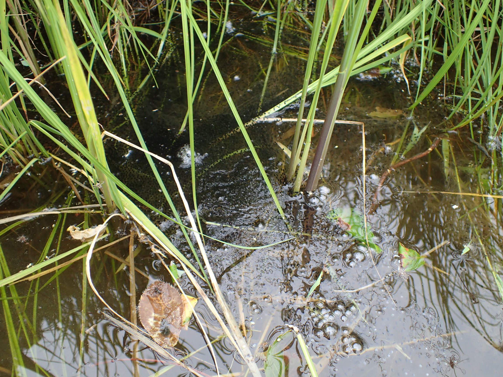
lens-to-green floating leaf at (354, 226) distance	13.6 inches
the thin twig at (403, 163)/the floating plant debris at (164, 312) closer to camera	The floating plant debris
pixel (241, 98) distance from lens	17.6 inches
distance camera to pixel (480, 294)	12.3 inches
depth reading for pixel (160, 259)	12.8 inches
